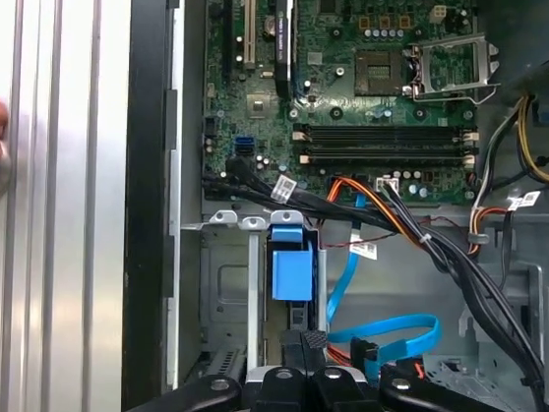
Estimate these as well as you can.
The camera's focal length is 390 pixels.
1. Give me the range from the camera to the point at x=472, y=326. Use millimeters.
307 mm
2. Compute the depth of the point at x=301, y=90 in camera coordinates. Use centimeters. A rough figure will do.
35 cm
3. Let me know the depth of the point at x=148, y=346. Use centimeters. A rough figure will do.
19 cm
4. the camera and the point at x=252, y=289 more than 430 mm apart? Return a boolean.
false
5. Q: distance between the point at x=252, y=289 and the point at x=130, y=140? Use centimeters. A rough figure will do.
10 cm
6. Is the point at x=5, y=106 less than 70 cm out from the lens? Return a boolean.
true
